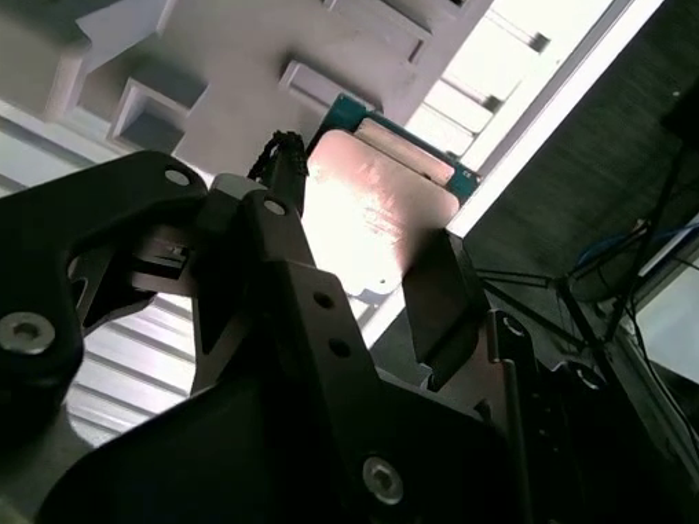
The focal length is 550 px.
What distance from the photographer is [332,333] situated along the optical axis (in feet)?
0.273

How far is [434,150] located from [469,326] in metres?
0.048

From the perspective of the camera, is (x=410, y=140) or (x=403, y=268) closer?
(x=410, y=140)

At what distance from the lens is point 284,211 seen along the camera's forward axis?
115 millimetres

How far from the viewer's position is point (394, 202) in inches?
5.88

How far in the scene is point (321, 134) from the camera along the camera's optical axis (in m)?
0.139

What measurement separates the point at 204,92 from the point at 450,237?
19.7cm

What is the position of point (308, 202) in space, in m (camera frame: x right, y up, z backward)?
(-0.011, 0.016, -0.147)

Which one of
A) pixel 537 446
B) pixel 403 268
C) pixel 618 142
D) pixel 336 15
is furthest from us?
pixel 618 142

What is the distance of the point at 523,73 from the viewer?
0.997ft

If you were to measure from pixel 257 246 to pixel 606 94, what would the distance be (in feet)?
4.064

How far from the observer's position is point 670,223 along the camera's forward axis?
4.143ft

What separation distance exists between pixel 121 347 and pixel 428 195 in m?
0.345

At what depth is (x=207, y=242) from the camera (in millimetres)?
110

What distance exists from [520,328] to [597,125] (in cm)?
121.8

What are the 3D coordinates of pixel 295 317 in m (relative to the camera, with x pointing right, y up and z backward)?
(-0.008, -0.008, -0.083)

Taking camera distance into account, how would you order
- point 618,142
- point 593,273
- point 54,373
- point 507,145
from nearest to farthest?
point 54,373
point 507,145
point 618,142
point 593,273

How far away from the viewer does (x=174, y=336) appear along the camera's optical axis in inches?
16.24

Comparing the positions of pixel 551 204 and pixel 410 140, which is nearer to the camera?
pixel 410 140

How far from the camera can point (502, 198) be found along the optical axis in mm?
1291

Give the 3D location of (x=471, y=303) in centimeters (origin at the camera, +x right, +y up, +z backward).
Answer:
(2.9, -1.0, -13.3)

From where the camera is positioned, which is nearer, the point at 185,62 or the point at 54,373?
the point at 54,373

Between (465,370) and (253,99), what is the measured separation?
23.2 centimetres
